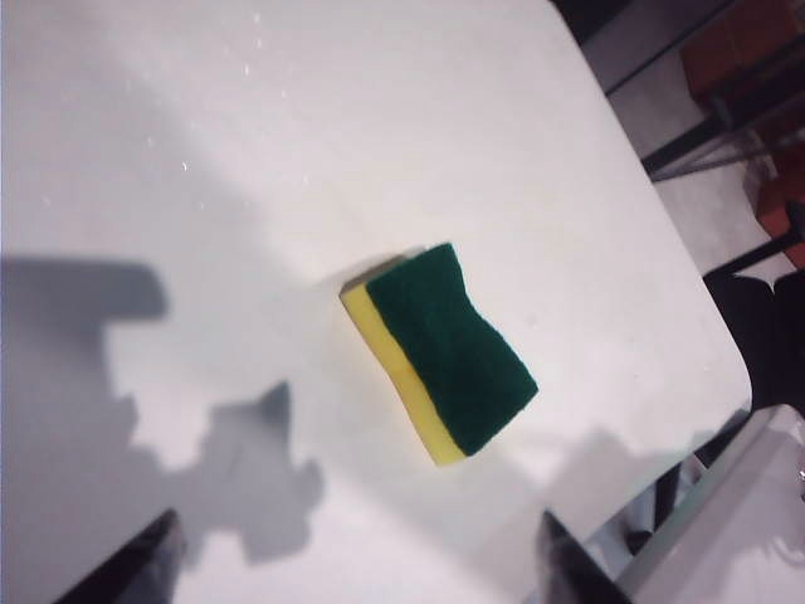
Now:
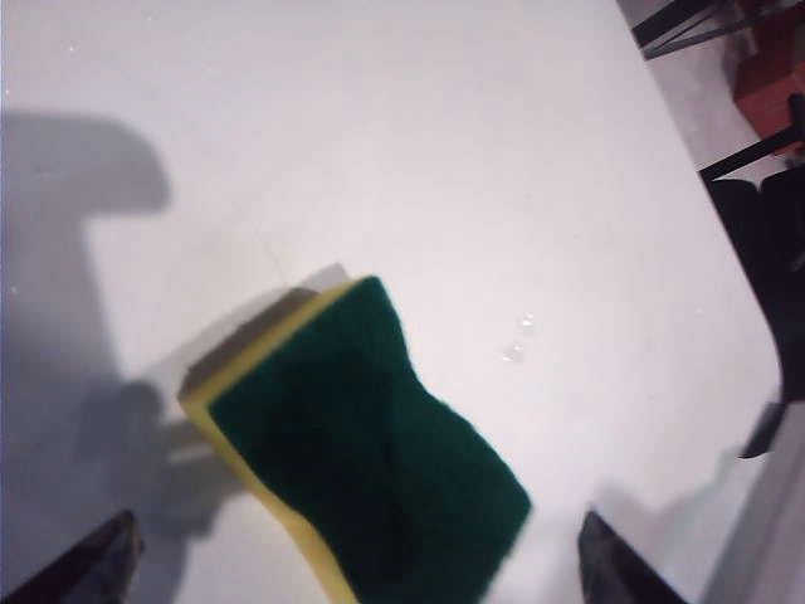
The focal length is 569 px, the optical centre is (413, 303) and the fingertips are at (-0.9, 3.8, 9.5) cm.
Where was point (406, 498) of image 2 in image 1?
[461, 361]
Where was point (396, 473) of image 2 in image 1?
[456, 347]
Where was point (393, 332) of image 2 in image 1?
[457, 274]
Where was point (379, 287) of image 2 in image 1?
[451, 249]
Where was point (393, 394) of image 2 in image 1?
[456, 307]
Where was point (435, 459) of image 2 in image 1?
[478, 346]
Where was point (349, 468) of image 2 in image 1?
[430, 336]
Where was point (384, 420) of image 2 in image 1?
[450, 318]
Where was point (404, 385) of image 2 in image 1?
[462, 303]
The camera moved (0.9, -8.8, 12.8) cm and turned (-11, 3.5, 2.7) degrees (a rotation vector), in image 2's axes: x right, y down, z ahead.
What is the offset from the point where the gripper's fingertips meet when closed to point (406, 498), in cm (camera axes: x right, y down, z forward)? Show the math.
In image 1: (461, 361)
Lens distortion: small
Corrected for the turn = (461, 361) rotated by (11, -3.5, -2.7) degrees = (426, 250)
Parallax in y = 250 - 498 = -248 px
Pixels from centre = 250 - 303 = -53 px
Depth = (focal length * move down - pixels from centre * move ahead) / parallax = (569 * (-8.8) - (-53) * 12.8) / (-248) = (-5007.2 - (-678.4)) / (-248) = -4328.8 / (-248) = 17.5 cm
Right of the camera = (x - centre x) * depth / focal length = (406 - 413) * 17.5 / 569 = -0.2 cm
Down from the camera = (y - centre y) * depth / focal length = (498 - 303) * 17.5 / 569 = 6.0 cm
From the fingertips = (right, down, depth) - fingertips = (-0.2, 6.0, 17.5) - (-0.9, 3.8, 9.5) = (0.7, 2.2, 8.0) cm
Would the fingertips close on that exact spot? no
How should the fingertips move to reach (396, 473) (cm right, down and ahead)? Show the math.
In image 1: (456, 347)
Lens distortion: small
Corrected for the turn = (456, 347) rotated by (11, -3.5, -2.7) degrees = (421, 236)
Parallax in y = 236 - 473 = -237 px
Pixels from centre = 236 - 303 = -67 px
Depth = (focal length * move down - pixels from centre * move ahead) / parallax = (569 * (-8.8) - (-67) * 12.8) / (-237) = (-5007.2 - (-857.6)) / (-237) = -4149.6 / (-237) = 17.5 cm
Right of the camera = (x - centre x) * depth / focal length = (396 - 413) * 17.5 / 569 = -0.5 cm
Down from the camera = (y - centre y) * depth / focal length = (473 - 303) * 17.5 / 569 = 5.2 cm
From the fingertips = (right, down, depth) - fingertips = (-0.5, 5.2, 17.5) - (-0.9, 3.8, 9.5) = (0.4, 1.4, 8.0) cm
Would the fingertips close on that exact spot? no
